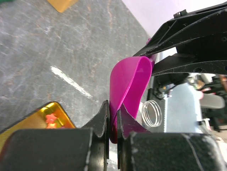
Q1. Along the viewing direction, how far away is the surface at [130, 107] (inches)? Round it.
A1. 7

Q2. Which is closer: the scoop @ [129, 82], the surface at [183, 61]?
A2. scoop @ [129, 82]

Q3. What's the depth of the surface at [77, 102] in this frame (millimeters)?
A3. 336

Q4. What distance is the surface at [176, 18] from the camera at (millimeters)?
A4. 194

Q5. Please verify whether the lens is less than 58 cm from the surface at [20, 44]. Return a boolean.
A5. true

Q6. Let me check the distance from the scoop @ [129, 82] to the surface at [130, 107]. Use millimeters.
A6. 57

